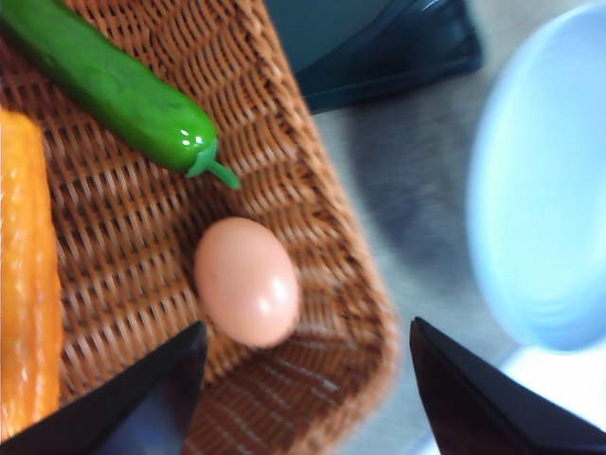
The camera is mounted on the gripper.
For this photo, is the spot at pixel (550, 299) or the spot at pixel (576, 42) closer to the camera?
spot at pixel (576, 42)
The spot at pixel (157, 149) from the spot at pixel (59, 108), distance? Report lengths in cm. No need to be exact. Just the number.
5
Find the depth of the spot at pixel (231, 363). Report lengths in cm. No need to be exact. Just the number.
22
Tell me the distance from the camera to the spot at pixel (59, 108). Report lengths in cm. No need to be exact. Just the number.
19
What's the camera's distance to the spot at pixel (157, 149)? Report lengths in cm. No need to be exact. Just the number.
18
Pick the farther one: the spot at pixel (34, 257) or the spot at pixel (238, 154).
spot at pixel (238, 154)
